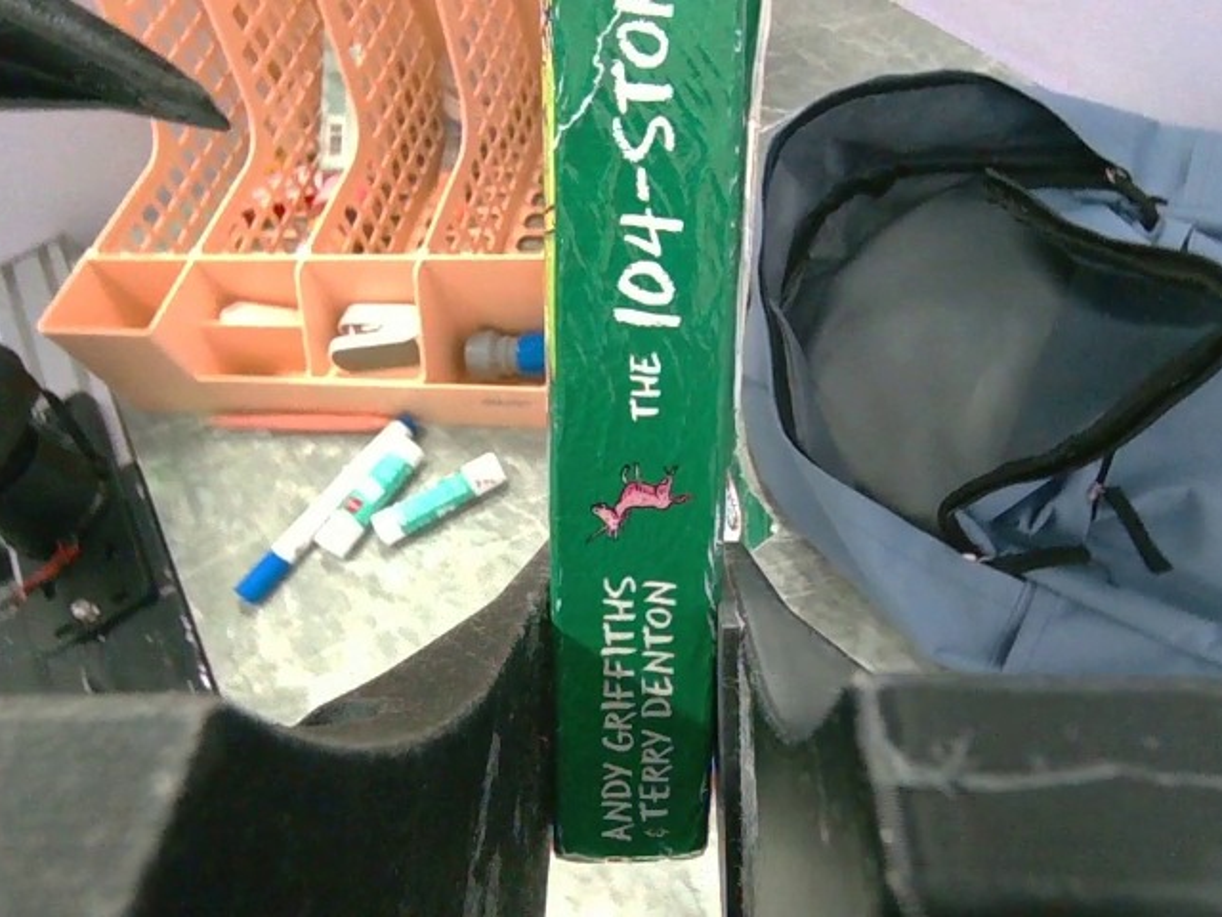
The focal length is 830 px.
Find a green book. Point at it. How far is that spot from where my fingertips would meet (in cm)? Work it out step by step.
Where the fingertips would meet: at (653, 559), depth ≈ 14.9 cm
Green book: at (650, 58), depth ≈ 9.1 cm
Ahead = object depth - fingertip depth = 9.1 - 14.9 = -5.8 cm
Right of the fingertips ≈ 0.2 cm
Down from the fingertips ≈ -6.2 cm
Distance = sqrt(ahead^2 + right^2 + down^2) = sqrt((-5.8)^2 + 0.2^2 + (-6.2)^2) = 8.5 cm
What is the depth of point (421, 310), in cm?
49.8
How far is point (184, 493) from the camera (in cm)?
53.9
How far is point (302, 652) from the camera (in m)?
0.469
